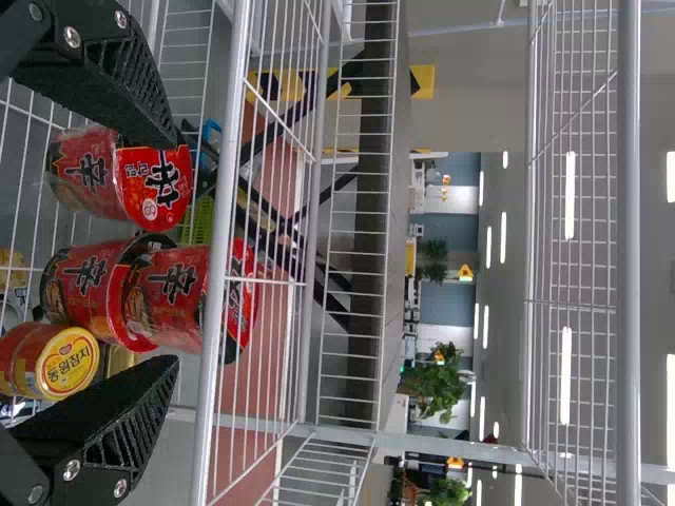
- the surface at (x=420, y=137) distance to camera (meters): 2.11
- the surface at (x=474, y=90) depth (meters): 1.61
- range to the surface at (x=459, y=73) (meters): 1.56
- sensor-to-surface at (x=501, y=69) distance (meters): 1.52
